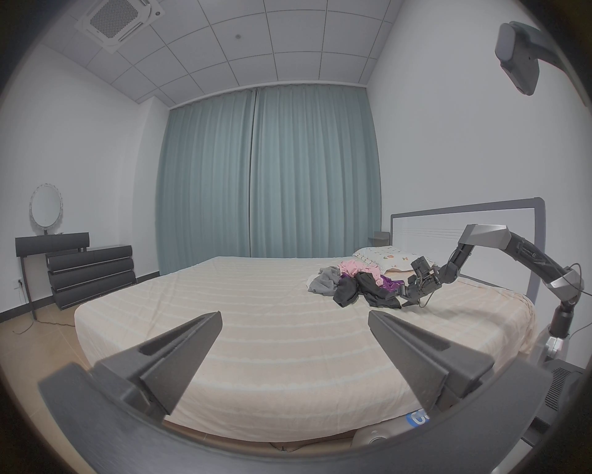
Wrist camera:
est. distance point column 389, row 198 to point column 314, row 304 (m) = 1.66
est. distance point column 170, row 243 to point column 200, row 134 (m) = 1.71
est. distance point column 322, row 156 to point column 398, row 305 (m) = 1.88
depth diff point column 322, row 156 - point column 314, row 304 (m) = 1.27
